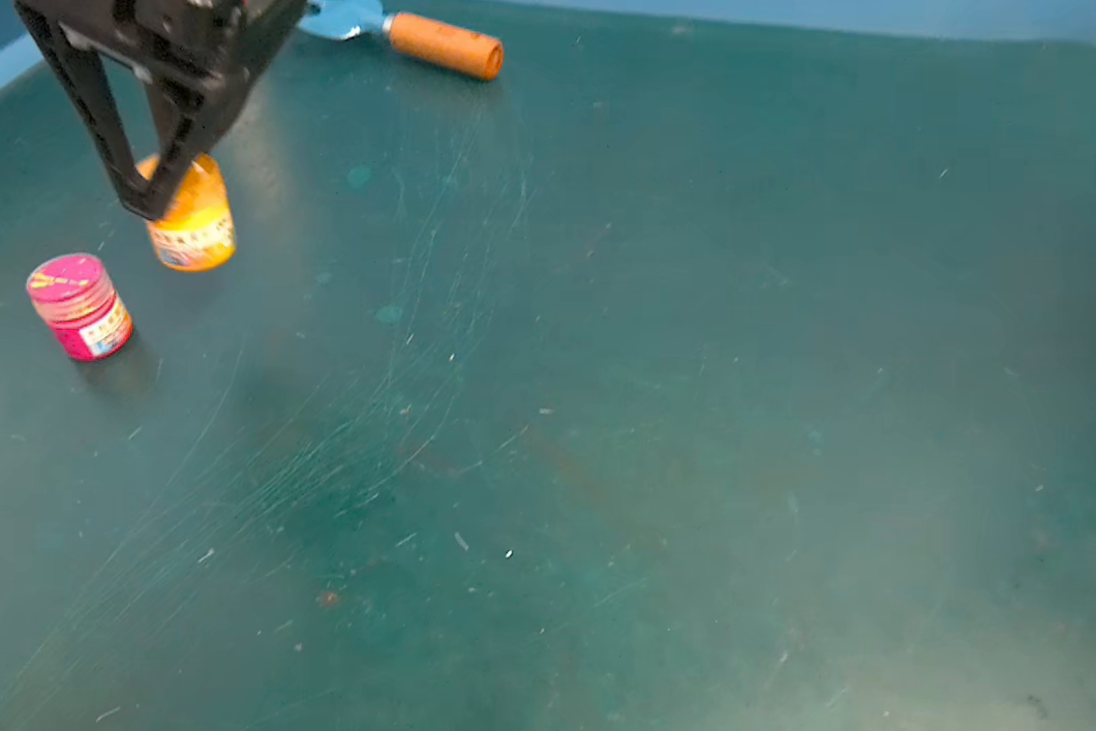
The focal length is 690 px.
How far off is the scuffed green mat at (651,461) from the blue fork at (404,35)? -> 33.3 cm
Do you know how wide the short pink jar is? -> 3.2 cm
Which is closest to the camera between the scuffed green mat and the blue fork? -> the scuffed green mat
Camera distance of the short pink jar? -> 30.1 cm
